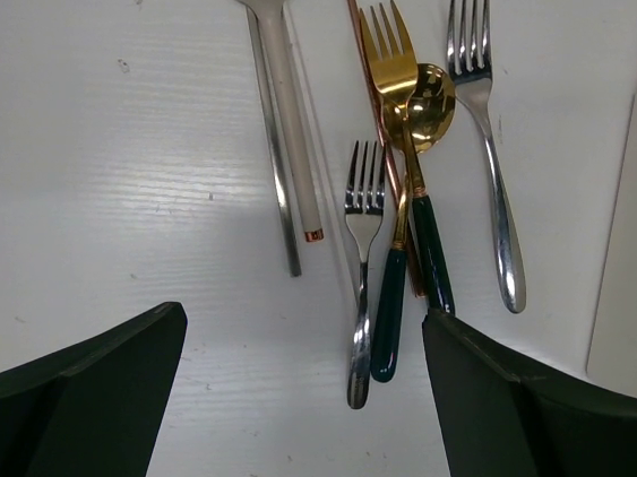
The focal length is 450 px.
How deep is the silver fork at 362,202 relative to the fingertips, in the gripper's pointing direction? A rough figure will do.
11 cm
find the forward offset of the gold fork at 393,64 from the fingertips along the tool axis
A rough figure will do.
15 cm
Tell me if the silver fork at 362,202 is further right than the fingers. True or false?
True
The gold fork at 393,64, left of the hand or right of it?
Right
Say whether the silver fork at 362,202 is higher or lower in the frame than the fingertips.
Higher
